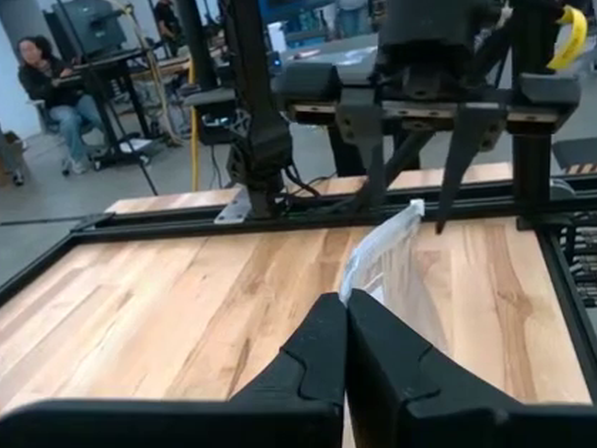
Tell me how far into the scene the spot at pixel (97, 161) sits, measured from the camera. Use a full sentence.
The distance from the camera to the spot at pixel (97, 161) is 179.5 in.
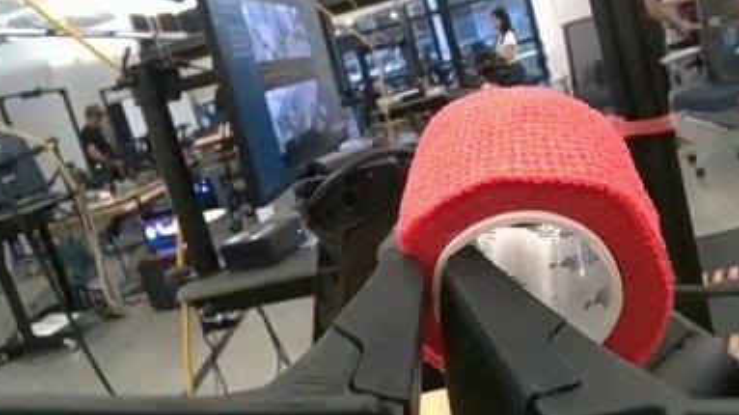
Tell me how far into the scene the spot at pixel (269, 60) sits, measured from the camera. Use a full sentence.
The distance from the camera to the spot at pixel (269, 60) is 43.6 in.
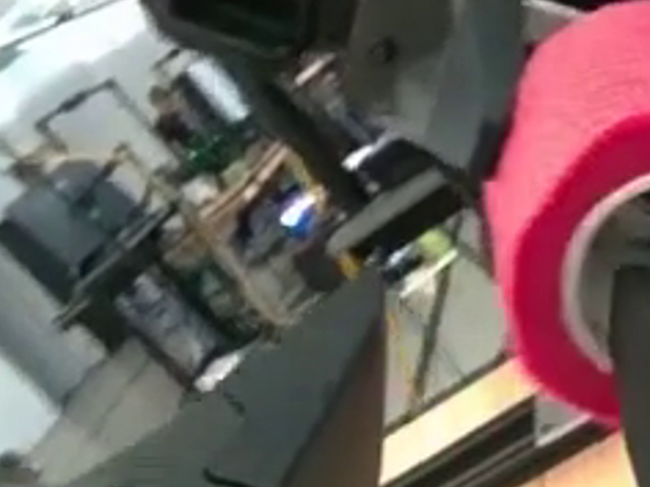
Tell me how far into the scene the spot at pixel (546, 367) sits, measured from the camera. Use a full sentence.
The distance from the camera to the spot at pixel (546, 367) is 4.2 in.
